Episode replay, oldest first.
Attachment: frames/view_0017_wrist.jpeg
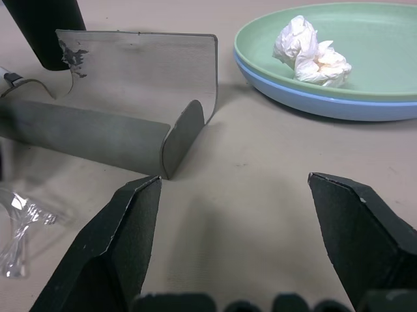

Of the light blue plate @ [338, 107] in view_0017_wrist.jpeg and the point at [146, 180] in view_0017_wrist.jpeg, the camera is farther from the light blue plate @ [338, 107] in view_0017_wrist.jpeg.
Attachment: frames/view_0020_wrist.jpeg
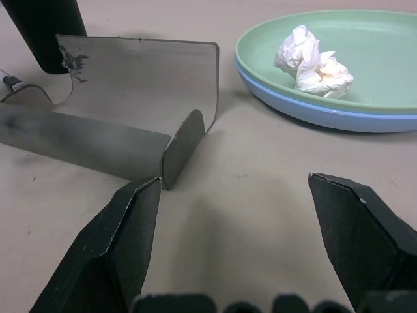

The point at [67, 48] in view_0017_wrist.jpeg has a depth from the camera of 0.220m.
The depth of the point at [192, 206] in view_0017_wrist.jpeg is 0.135m.
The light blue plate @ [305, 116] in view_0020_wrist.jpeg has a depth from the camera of 0.166m.
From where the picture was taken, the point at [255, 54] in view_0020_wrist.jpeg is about 0.235m away.
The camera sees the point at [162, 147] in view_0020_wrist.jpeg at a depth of 0.133m.
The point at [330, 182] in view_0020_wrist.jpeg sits 0.086m from the camera.
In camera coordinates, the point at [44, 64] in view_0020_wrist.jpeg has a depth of 0.275m.
